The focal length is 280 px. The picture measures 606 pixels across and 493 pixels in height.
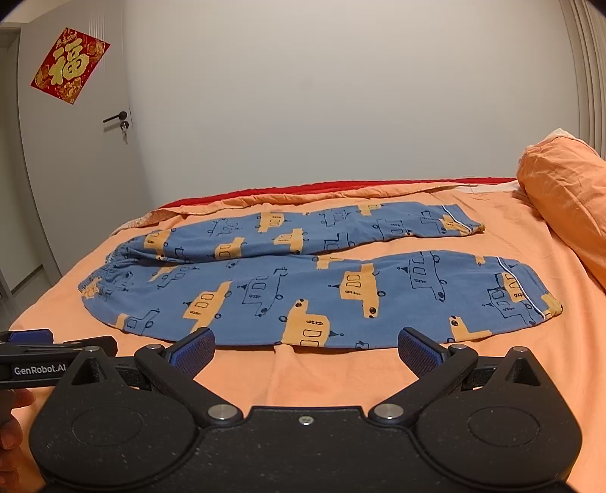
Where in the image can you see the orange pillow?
[568,205]

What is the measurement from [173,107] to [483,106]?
1.840 metres

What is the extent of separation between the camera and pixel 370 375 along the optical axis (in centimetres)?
21.2

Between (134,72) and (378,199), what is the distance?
1.773 m

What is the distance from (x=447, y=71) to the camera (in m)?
1.171

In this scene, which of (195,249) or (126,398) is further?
(195,249)

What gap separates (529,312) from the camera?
0.230 meters

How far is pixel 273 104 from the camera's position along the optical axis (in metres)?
1.344

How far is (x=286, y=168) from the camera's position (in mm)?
1507

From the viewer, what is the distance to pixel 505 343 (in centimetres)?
21.0

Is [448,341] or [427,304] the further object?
[427,304]

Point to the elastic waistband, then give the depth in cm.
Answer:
[95, 284], 36.2 cm

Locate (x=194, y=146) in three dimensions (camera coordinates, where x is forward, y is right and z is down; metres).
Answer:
(1.462, -0.663, -0.692)

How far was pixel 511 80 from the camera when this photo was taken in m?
1.123

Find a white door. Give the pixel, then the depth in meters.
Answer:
[76, 171], 1.305 meters

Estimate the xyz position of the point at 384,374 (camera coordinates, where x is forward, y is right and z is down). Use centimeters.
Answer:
(21.0, 6.1, 8.9)

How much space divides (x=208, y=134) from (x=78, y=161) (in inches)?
36.44

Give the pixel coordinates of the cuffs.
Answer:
(530, 292)

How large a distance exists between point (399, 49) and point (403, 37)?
0.282 ft

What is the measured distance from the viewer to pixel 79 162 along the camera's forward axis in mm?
1293

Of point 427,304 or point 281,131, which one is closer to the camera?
point 427,304
